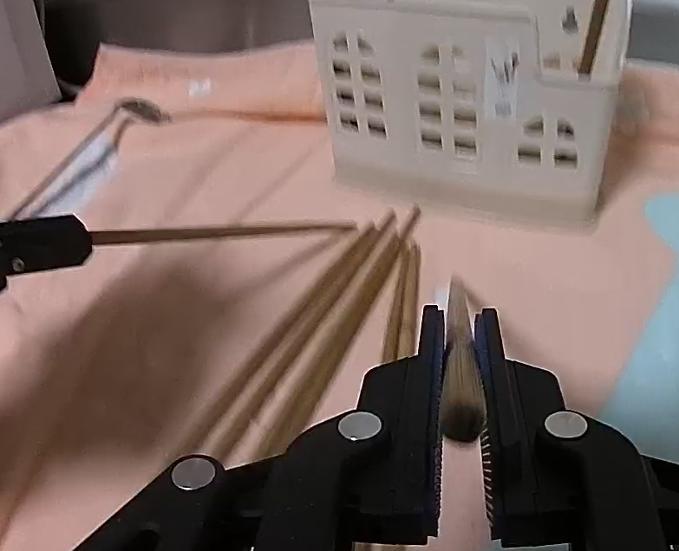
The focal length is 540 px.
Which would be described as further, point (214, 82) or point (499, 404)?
point (214, 82)

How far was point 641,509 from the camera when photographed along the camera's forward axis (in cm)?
5.5

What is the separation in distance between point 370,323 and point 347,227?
8.5 centimetres

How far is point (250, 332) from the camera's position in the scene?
29.8 cm

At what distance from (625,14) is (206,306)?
0.301 m

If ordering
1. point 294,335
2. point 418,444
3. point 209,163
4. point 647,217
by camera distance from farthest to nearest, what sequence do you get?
point 209,163, point 647,217, point 294,335, point 418,444

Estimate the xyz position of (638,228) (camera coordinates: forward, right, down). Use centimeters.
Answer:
(30.9, 19.4, -2.7)

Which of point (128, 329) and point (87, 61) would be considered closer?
point (128, 329)

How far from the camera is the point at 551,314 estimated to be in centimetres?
27.5

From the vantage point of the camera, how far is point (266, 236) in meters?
0.355

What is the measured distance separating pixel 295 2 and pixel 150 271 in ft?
0.854

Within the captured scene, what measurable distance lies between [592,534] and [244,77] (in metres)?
0.488

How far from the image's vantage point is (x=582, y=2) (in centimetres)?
26.4

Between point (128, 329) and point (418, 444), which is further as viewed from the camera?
point (128, 329)

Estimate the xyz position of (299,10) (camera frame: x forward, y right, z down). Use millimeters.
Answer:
(427, -43, -228)

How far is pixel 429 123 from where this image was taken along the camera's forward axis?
1.020 feet

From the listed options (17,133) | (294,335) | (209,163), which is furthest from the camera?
(17,133)

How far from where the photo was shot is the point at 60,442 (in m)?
0.256

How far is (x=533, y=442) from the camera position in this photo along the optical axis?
75 millimetres

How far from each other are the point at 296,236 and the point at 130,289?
0.384 ft

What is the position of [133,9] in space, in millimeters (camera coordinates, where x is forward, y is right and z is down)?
(507, -242, -276)

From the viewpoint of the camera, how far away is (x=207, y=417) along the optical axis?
261 mm

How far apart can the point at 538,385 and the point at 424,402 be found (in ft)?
0.068
